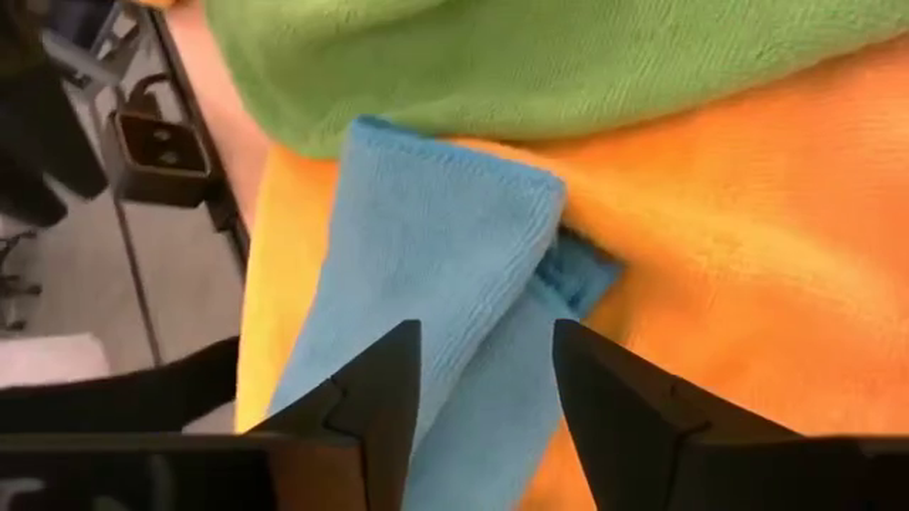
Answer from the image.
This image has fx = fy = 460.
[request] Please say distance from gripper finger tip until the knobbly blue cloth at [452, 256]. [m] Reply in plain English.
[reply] Close to 0.039 meters.
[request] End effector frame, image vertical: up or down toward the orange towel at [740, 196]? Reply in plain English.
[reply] Up, in the camera frame.
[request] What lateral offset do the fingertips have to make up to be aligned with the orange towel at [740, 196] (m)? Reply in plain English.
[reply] Roughly 0.069 meters to the right.
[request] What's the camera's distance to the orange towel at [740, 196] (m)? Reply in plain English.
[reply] It's roughly 0.126 meters from the lens.
